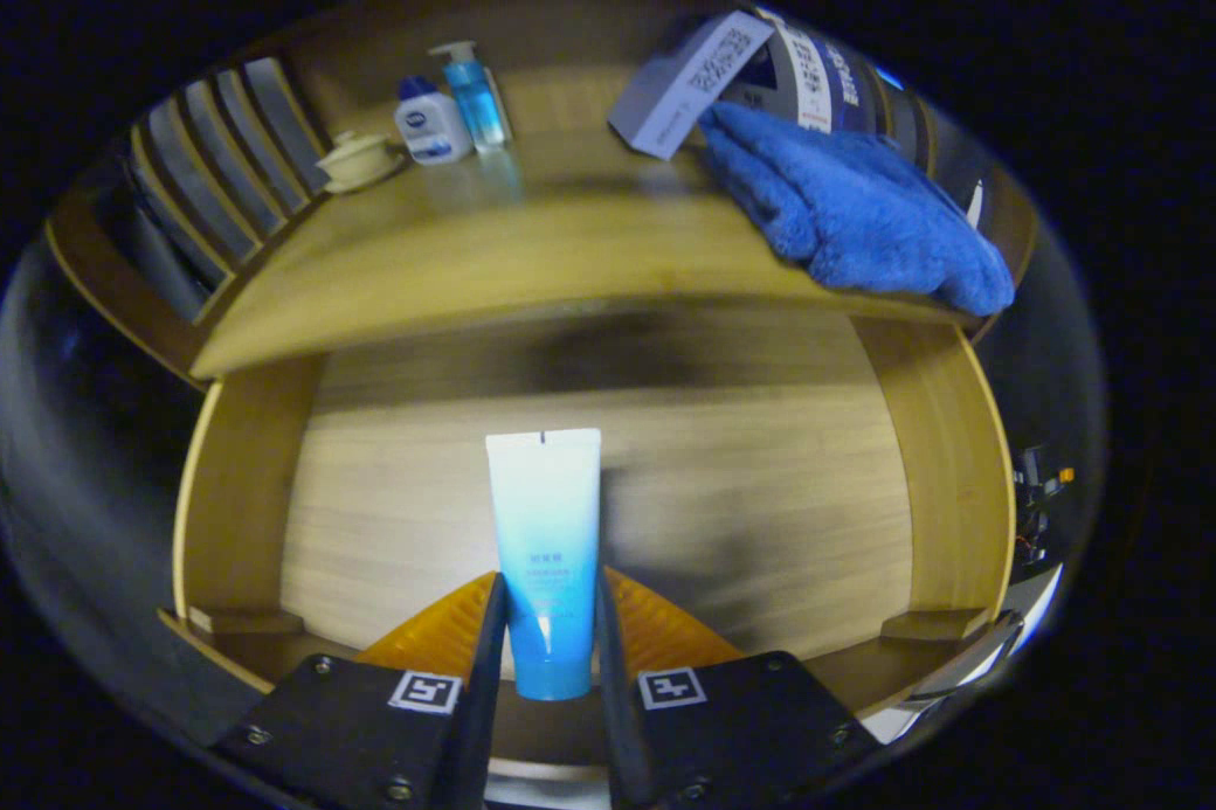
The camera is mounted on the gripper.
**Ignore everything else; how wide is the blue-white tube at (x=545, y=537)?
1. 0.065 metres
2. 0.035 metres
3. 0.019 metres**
2

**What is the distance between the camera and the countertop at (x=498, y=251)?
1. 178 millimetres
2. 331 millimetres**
1

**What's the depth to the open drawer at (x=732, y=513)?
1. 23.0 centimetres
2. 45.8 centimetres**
1

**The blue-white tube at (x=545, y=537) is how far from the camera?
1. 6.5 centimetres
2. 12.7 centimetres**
2

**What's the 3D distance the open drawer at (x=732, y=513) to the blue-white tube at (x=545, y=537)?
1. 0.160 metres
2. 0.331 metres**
1

